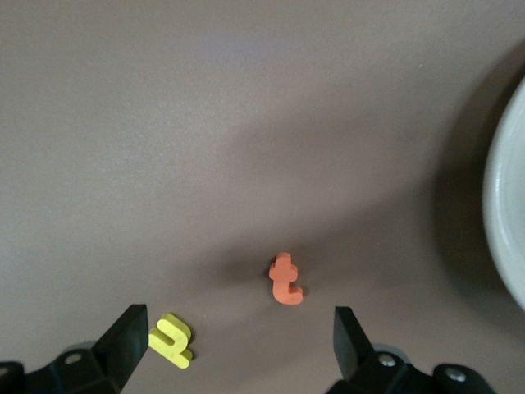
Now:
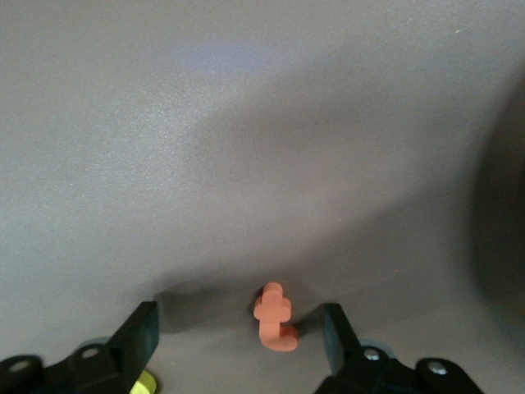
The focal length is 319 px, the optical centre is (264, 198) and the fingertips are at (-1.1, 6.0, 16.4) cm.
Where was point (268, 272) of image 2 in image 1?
[280, 244]
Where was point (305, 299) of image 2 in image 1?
[309, 265]
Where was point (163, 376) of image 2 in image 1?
[196, 327]
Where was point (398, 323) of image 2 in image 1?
[382, 287]
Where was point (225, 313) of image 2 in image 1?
[246, 275]
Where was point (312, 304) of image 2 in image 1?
[315, 269]
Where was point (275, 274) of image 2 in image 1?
[285, 246]
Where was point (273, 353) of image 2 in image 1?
[283, 305]
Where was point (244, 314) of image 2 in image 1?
[261, 275]
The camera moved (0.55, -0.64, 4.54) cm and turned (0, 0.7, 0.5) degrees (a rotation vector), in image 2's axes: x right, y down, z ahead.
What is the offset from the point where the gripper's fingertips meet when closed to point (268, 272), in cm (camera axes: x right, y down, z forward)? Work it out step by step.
Match in image 1: (280, 244)
Lens distortion: small
Corrected for the turn = (280, 244) rotated by (0, -0.7, -0.5) degrees = (276, 244)
Parallax in y = 244 - 272 = -28 px
Pixels from centre = 244 - 198 = 46 px
Depth = (focal length × move down - pixels from centre × move ahead) / parallax = (319 × (-0.64) - 46 × 4.54) / (-28) = (-204.16 - 208.84) / (-28) = -413 / (-28) = 14.8 cm
Right of the camera = (x - centre x) × depth / focal length = (268 - 264) × 14.8 / 319 = 0.2 cm
Down from the camera = (y - centre y) × depth / focal length = (272 - 198) × 14.8 / 319 = 3.4 cm
Offset = (right, down, depth) - fingertips = (0.2, 3.4, 14.8) - (-1.1, 6.0, 16.4) = (1.3, -2.6, -1.6) cm
Is that point where the fingertips would close? no
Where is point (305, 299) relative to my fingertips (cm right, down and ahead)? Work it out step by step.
Match in image 1: (309, 265)
Lens distortion: small
Corrected for the turn = (309, 265) rotated by (0, -0.7, -0.5) degrees = (306, 265)
Parallax in y = 265 - 299 = -34 px
Pixels from centre = 265 - 198 = 67 px
Depth = (focal length × move down - pixels from centre × move ahead) / parallax = (319 × (-0.64) - 67 × 4.54) / (-34) = (-204.16 - 304.18) / (-34) = -508.34 / (-34) = 15.0 cm
Right of the camera = (x - centre x) × depth / focal length = (305 - 264) × 15.0 / 319 = 1.9 cm
Down from the camera = (y - centre y) × depth / focal length = (299 - 198) × 15.0 / 319 = 4.7 cm
Offset = (right, down, depth) - fingertips = (1.9, 4.7, 15.0) - (-1.1, 6.0, 16.4) = (3.0, -1.3, -1.4) cm
Is that point where the fingertips would close? maybe
